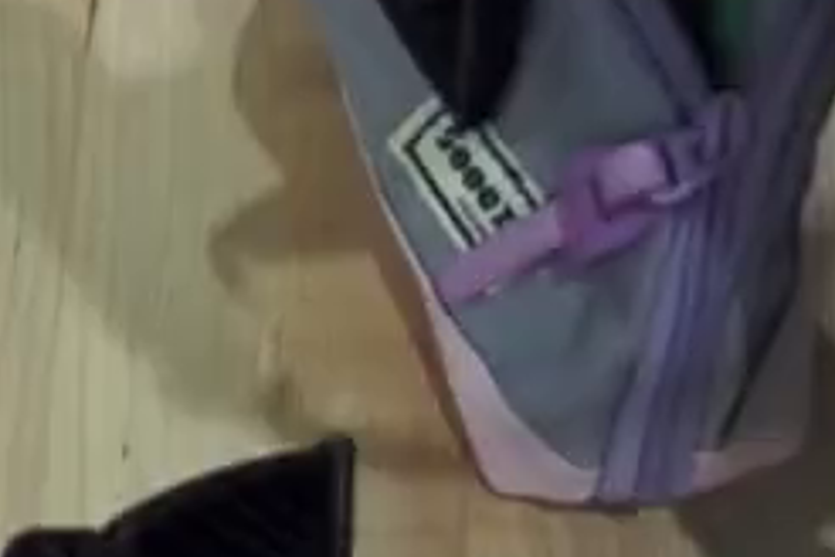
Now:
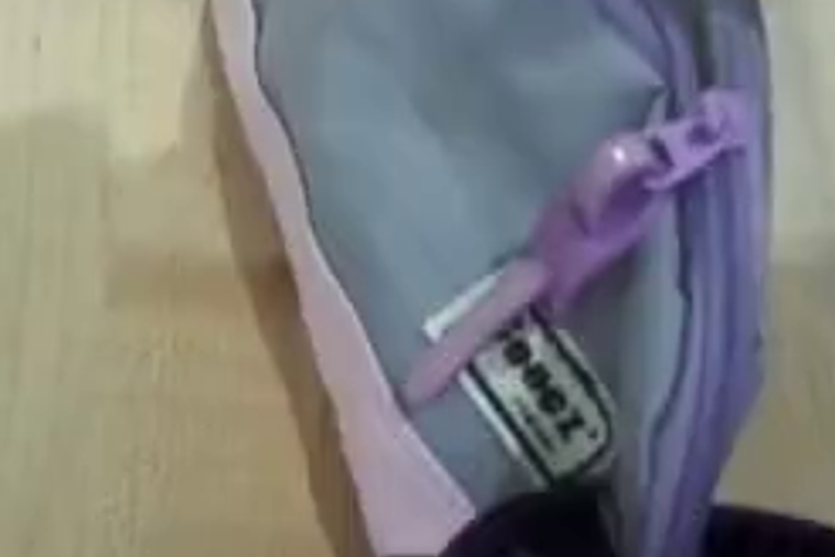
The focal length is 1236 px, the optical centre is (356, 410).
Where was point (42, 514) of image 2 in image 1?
[232, 288]
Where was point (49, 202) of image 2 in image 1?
[217, 14]
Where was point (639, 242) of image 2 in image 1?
moved
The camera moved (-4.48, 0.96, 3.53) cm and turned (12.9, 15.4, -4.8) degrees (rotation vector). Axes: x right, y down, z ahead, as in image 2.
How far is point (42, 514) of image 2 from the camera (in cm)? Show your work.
In image 1: (232, 288)
Lens distortion: small
Corrected for the turn = (232, 288) rotated by (-12.9, -15.4, 4.8) degrees = (-124, 545)
Disparity in x = -124 − 42 = -166 px
Pixels from centre = -124 − 356 = -480 px
Depth = (focal length × move right − pixels from centre × move ahead) / disparity = (1236 × (-4.48) − (-480) × 3.53) / (-166) = (-5537.28 − (-1694.4)) / (-166) = -3842.88 / (-166) = 23.1 cm
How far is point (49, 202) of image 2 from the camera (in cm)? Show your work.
In image 1: (217, 14)
Lens distortion: small
Corrected for the turn = (217, 14) rotated by (-12.9, -15.4, 4.8) degrees = (-100, 266)
Disparity in x = -100 − 49 = -149 px
Pixels from centre = -100 − 356 = -456 px
Depth = (focal length × move right − pixels from centre × move ahead) / disparity = (1236 × (-4.48) − (-456) × 3.53) / (-149) = (-5537.28 − (-1609.68)) / (-149) = -3927.6 / (-149) = 26.4 cm
